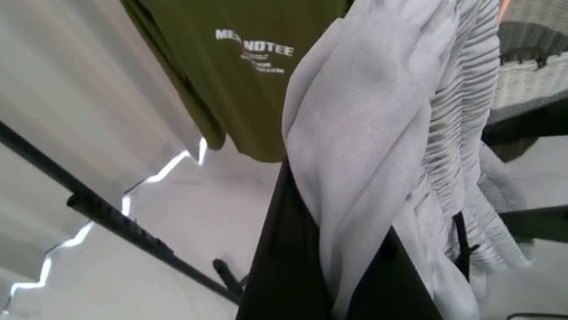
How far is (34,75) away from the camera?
1054 millimetres

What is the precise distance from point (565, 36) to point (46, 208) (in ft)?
5.901

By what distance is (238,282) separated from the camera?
120.4cm

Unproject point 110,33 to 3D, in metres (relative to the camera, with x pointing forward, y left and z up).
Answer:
(1.108, 0.533, 0.390)

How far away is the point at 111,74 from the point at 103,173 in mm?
433

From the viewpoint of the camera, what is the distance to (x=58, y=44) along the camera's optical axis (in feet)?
3.421

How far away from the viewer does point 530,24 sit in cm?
106.2

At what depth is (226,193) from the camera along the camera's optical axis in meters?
1.430

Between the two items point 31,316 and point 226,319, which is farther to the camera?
point 31,316

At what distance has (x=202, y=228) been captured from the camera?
1370mm

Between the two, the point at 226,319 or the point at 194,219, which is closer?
the point at 226,319

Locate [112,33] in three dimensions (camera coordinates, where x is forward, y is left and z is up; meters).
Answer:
(1.110, 0.527, 0.390)

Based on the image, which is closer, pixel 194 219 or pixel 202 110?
pixel 202 110

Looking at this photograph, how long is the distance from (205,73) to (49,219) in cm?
111.0

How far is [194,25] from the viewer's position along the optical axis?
598mm

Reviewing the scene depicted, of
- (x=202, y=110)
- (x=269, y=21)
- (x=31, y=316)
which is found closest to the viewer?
(x=269, y=21)

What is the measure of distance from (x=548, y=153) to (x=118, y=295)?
1551mm

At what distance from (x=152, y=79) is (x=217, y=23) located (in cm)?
80.1

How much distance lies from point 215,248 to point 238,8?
3.129ft

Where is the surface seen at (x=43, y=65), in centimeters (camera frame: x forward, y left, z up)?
(105.1, 70.3, 27.5)

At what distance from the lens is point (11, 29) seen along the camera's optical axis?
0.955 meters

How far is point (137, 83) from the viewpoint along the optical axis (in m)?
1.250

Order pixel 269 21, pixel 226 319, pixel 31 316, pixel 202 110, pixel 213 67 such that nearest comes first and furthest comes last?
pixel 269 21 → pixel 213 67 → pixel 202 110 → pixel 226 319 → pixel 31 316
